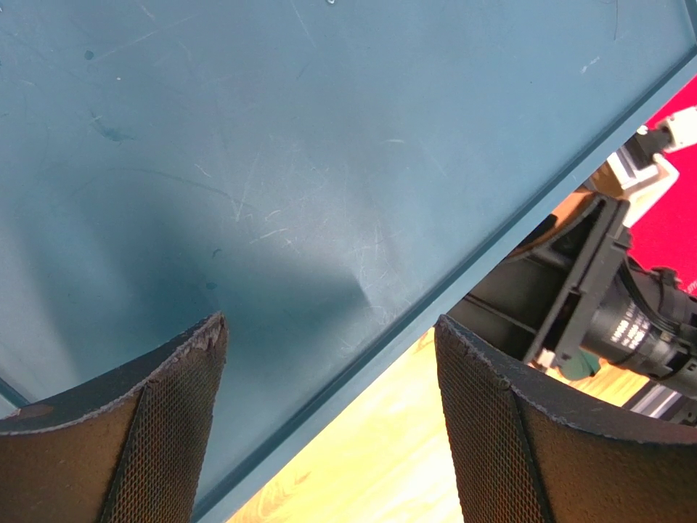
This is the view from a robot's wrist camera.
Of the spot at pixel (447, 500) and the spot at pixel (695, 219), the camera is farther from the spot at pixel (695, 219).
In camera coordinates, the spot at pixel (415, 54) has a depth of 170 mm.
Seen from the camera, the spot at pixel (637, 54) lies further off than the spot at pixel (27, 343) by about 79 mm.
The Euclidean distance from the spot at pixel (183, 426) to the spot at pixel (447, 500) measures 368 mm.
By my estimate, the spot at pixel (478, 131) is 185 mm from the camera.
